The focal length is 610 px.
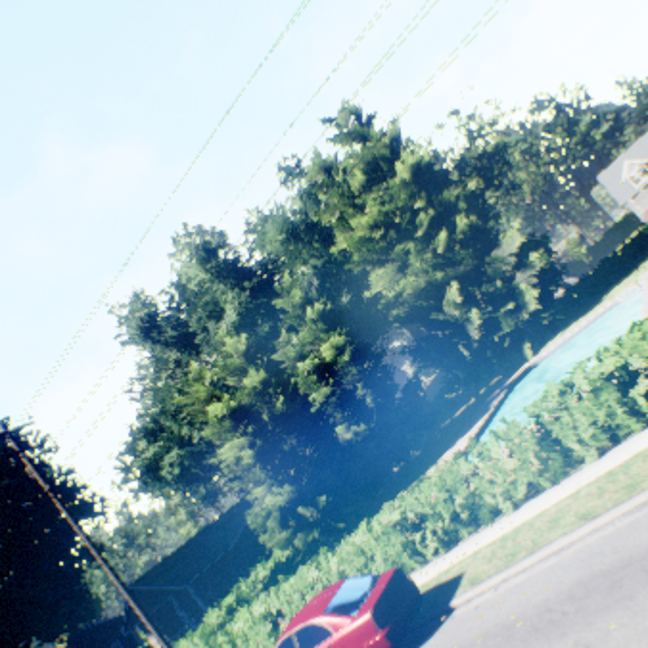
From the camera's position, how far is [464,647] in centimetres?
976

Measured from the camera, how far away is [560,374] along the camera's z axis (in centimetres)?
4049

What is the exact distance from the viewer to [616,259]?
50.1 metres

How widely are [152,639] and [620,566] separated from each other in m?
53.2

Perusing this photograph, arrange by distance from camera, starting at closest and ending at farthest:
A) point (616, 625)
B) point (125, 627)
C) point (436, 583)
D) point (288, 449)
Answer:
point (616, 625) < point (436, 583) < point (288, 449) < point (125, 627)

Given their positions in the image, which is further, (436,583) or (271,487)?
(271,487)

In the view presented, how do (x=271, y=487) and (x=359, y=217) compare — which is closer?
(x=271, y=487)

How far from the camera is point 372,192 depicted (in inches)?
1941

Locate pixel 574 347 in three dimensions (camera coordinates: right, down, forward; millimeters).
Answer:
(16340, 1688, 39837)

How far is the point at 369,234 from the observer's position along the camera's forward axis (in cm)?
4872

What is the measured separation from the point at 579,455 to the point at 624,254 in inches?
1636

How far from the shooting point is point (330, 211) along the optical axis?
50.3 metres

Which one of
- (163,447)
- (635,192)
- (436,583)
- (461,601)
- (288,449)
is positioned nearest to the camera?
(461,601)

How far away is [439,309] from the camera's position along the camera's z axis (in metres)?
48.1

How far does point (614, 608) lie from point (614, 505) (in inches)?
116

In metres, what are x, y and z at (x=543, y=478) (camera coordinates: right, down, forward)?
(4.95, 3.50, 13.53)

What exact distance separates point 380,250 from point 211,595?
99.7 feet

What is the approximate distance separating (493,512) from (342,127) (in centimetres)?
4132

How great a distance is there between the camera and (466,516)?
14660mm

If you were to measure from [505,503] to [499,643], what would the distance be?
5.36 metres

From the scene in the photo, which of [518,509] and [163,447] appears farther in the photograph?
[163,447]

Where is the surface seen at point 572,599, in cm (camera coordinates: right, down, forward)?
(361, 401, 860)

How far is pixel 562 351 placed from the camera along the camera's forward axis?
40197 mm
